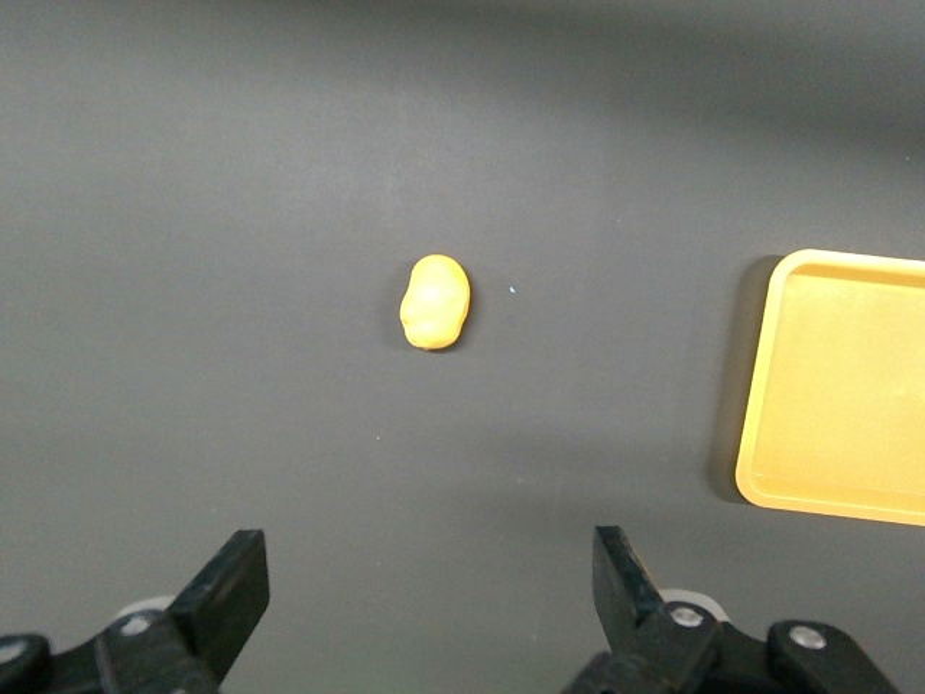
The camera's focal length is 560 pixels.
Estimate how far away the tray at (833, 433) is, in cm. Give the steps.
Physical size ≈ 26.4 cm
Edges: (828, 514), (857, 254)
Apparent size = √((857 − 828)² + (514 − 254)²) = 262 px
Distance from the camera = focal length × physical size / apparent size = 560 × 26.4 / 262 = 56.4 cm
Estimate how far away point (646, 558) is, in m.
0.61
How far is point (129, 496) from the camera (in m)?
0.63
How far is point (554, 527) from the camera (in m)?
0.61
